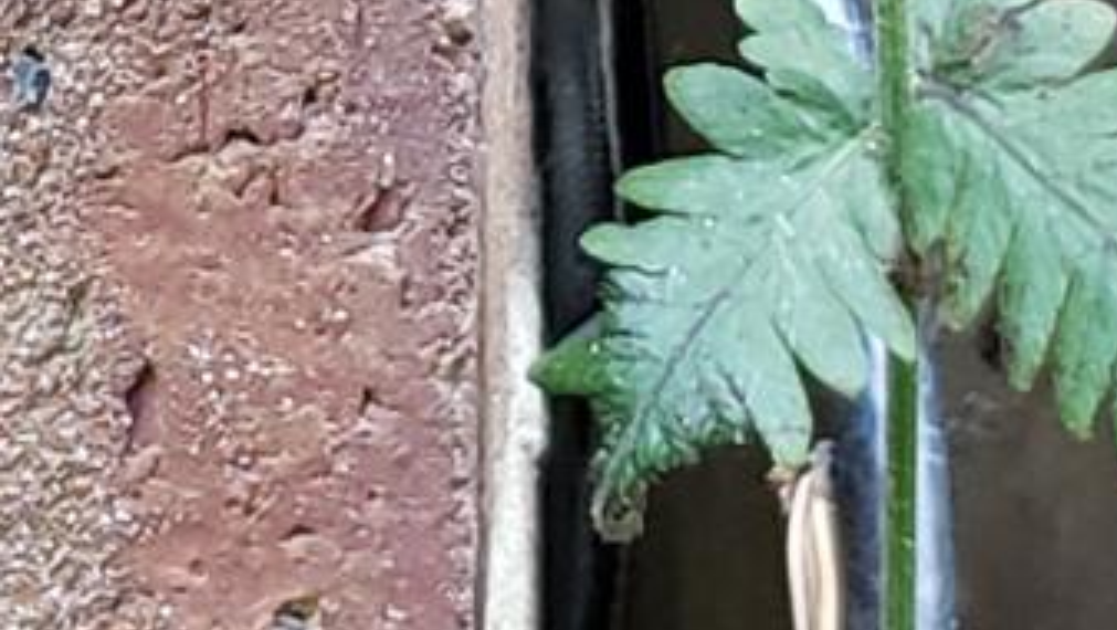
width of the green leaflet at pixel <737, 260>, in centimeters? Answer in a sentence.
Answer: A grasp on the green leaflet at pixel <737, 260> requires a jaw opening of about 2.4 cm.
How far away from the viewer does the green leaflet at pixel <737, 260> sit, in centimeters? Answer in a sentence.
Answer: The distance from the camera to the green leaflet at pixel <737, 260> is 32.4 cm.
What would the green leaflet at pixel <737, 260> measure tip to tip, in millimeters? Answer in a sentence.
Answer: Lengthwise, the green leaflet at pixel <737, 260> comes in at around 40 mm.
